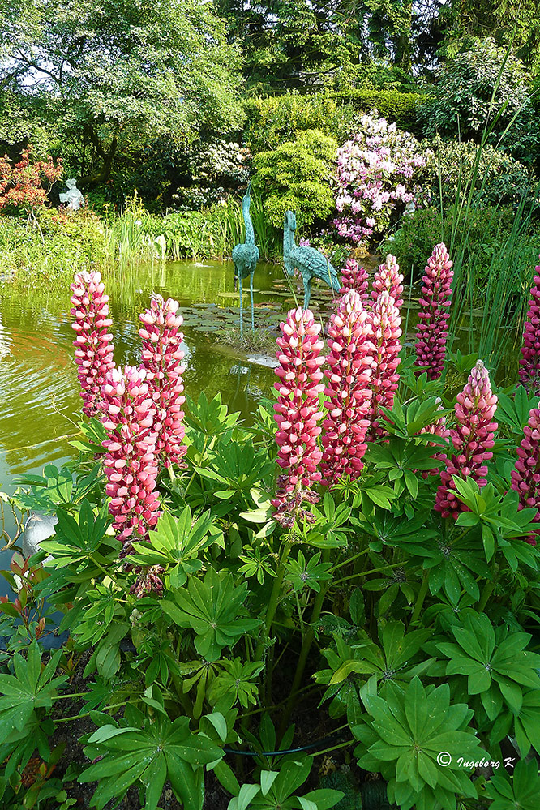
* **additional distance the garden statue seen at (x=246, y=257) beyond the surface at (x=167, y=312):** 2.33 m
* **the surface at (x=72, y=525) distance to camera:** 1.65 m
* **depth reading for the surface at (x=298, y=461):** 1.63 m
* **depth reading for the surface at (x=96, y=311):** 1.91 m
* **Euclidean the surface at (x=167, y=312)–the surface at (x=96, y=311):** 0.28 m
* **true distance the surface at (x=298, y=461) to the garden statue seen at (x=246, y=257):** 2.76 m
